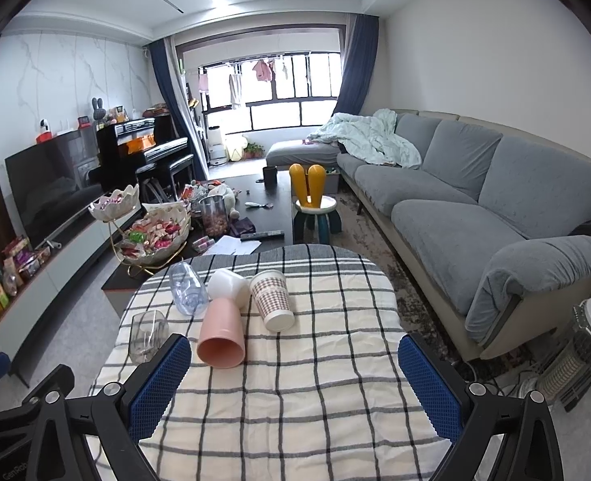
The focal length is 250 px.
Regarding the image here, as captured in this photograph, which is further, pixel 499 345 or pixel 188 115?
pixel 188 115

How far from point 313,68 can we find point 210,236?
4.157 meters

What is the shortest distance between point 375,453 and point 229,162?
14.863 feet

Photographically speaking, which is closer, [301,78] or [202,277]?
[202,277]

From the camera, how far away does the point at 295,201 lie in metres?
1.467

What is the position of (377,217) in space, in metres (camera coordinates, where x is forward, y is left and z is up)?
(1.459, -0.494, 0.143)

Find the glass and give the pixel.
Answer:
[147,336]

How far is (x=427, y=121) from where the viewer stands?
1.762 meters

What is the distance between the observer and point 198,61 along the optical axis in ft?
10.065

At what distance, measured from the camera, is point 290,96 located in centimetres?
397.2

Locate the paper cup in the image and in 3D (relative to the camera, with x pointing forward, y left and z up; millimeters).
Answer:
(273, 300), at (390, 36, -95)

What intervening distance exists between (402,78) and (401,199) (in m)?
2.203

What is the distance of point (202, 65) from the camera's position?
3.126m

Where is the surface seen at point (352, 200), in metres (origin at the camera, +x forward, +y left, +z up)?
(2.175, -0.505, 0.359)

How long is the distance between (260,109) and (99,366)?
4.466 meters

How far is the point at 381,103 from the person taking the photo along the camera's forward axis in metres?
2.821

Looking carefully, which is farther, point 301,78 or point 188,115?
point 301,78

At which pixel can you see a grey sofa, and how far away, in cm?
(473, 212), 96.7 cm

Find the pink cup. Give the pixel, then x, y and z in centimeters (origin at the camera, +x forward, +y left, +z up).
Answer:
(223, 334), at (31.3, 9.9, -12.6)

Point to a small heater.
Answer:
(583, 350)

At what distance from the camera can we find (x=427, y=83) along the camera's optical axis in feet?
6.123

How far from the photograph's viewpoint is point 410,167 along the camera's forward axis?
1722 mm
